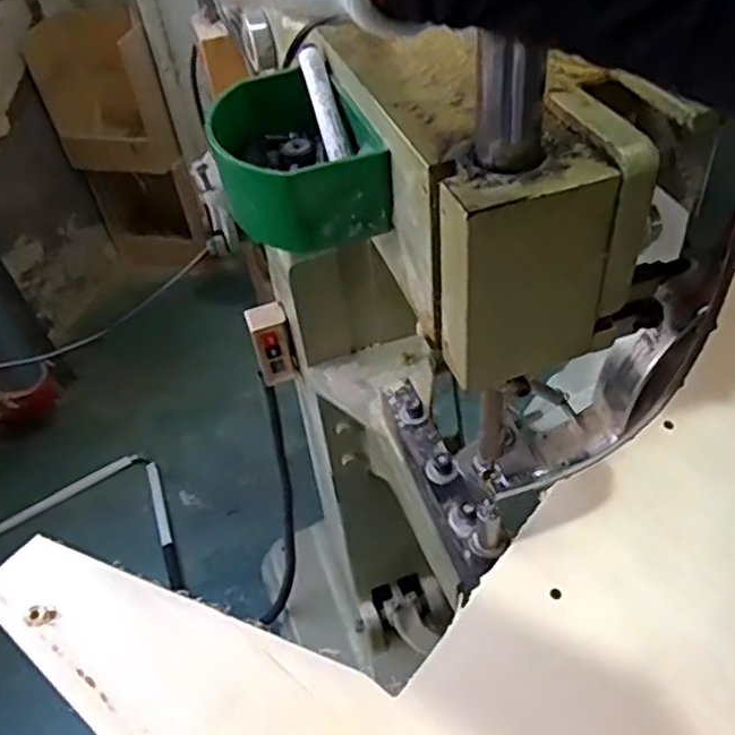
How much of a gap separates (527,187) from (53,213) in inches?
85.79

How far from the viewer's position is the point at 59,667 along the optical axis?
0.56 m

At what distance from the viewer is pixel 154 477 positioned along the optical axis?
1.88 meters

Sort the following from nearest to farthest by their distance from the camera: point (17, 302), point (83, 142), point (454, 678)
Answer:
point (454, 678), point (17, 302), point (83, 142)

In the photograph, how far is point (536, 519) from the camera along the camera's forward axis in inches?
23.92

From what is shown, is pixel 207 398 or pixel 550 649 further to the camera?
pixel 207 398

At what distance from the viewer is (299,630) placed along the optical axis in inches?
58.41

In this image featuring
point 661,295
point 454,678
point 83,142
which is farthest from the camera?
point 83,142

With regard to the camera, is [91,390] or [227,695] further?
[91,390]

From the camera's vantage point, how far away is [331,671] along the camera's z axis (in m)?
0.55

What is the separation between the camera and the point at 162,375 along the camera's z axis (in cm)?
199.6

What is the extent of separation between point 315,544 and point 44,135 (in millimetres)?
1481

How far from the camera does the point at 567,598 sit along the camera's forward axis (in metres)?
0.57

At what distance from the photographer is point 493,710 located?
1.723 ft

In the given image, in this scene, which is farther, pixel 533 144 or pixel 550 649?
pixel 550 649

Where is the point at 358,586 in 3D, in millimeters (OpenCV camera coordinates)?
(-17, 413, 1366)

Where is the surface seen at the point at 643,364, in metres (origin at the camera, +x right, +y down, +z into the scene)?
(0.190, -0.002, 0.496)

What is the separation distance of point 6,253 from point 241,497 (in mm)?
1033

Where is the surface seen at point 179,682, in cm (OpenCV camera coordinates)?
(-14.3, 24.0, 55.2)

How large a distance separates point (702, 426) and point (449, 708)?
33.6cm

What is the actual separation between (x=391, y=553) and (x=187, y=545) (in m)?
0.60

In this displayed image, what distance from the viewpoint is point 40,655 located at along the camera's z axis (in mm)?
566

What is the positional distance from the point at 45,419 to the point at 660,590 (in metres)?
1.82
